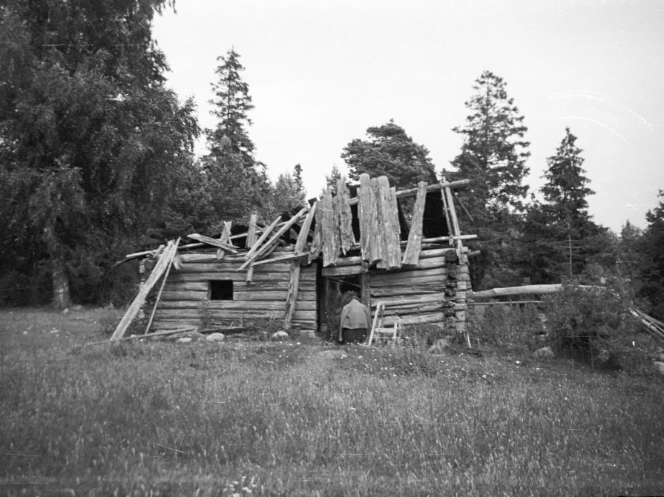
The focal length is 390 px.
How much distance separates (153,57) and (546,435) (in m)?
33.6

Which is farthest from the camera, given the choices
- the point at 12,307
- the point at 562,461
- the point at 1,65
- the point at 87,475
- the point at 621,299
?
the point at 12,307

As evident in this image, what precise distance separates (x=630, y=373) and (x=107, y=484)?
11.5 m

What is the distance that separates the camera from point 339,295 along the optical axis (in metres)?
21.7

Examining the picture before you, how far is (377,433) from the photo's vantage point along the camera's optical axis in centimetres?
496

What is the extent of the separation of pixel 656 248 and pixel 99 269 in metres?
34.1

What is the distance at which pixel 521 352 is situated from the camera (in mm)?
12023

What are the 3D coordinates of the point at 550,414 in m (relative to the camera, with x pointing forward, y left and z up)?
(5.81, -3.28, -2.49)

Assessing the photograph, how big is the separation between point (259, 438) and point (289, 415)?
81cm

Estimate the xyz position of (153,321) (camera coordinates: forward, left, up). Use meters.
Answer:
(16.97, 7.68, -3.16)

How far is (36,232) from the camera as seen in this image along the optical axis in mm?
25011

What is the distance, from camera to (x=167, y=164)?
90.2ft

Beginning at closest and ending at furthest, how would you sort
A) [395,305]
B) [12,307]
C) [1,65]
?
1. [395,305]
2. [1,65]
3. [12,307]

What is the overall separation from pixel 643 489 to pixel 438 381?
4.45 metres

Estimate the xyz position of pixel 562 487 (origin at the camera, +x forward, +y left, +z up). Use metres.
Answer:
(3.63, -2.16, -2.23)

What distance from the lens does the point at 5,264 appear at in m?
25.0

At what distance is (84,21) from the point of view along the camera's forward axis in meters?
24.4

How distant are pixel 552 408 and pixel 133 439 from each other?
5.93 metres

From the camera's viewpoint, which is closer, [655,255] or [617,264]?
[617,264]

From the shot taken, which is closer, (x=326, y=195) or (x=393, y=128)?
(x=326, y=195)

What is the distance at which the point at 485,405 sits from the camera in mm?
6118

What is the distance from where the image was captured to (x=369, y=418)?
216 inches

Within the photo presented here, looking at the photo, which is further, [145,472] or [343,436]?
[343,436]
